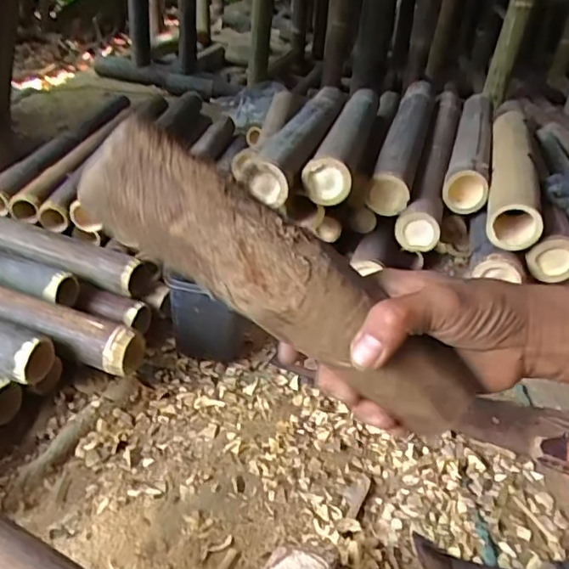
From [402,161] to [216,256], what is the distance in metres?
0.734

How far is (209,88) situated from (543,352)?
5.642 ft

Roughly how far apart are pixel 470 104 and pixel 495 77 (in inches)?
14.21

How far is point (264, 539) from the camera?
56.5 centimetres

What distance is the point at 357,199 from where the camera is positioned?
0.954 meters

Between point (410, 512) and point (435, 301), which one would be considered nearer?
point (435, 301)

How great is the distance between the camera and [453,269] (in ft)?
3.440

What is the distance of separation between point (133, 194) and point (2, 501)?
43.1 cm

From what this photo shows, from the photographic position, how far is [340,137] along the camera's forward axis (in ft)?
3.768

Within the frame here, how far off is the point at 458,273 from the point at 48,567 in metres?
0.848

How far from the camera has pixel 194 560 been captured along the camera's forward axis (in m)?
0.542

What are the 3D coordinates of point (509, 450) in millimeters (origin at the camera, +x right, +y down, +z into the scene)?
(278, 206, 687)

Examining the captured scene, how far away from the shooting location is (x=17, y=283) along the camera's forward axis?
30.21 inches

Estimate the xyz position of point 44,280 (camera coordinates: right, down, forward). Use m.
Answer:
(-0.325, -0.005, 0.753)

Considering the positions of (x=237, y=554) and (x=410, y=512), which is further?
(x=410, y=512)

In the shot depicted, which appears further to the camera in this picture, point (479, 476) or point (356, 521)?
point (479, 476)

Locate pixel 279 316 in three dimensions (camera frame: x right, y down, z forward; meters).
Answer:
(-0.003, 0.018, 0.310)

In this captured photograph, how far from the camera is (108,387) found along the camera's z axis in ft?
2.312

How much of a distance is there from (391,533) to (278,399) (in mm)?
214

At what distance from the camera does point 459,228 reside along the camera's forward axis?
973 mm

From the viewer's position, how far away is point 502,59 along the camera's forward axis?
5.089 ft

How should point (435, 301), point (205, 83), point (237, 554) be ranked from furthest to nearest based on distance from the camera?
point (205, 83), point (237, 554), point (435, 301)

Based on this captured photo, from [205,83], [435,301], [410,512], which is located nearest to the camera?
[435,301]
